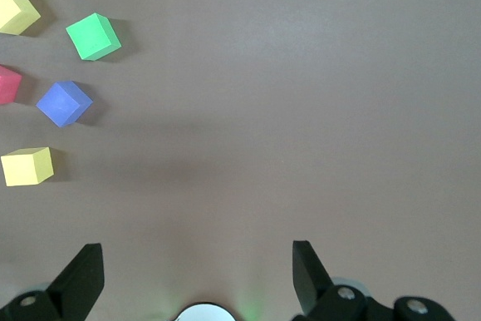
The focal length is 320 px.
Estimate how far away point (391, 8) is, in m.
0.595
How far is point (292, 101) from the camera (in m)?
0.633
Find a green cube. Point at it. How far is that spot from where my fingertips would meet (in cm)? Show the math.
Where the fingertips would meet: pixel (198, 247), depth ≈ 16.4 cm
Green cube: pixel (93, 35), depth ≈ 56.0 cm
Forward = object depth − fingertip depth = 56.0 − 16.4 = 39.6 cm
Right of the fingertips ≈ -21.0 cm
Down from the fingertips ≈ -22.6 cm
Distance = √(forward² + right² + down²) = √(39.6² + (-21.0)² + (-22.6)²) = 50.2 cm
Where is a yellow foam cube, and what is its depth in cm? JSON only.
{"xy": [4, 4], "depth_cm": 55.1}
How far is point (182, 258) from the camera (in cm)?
70.2
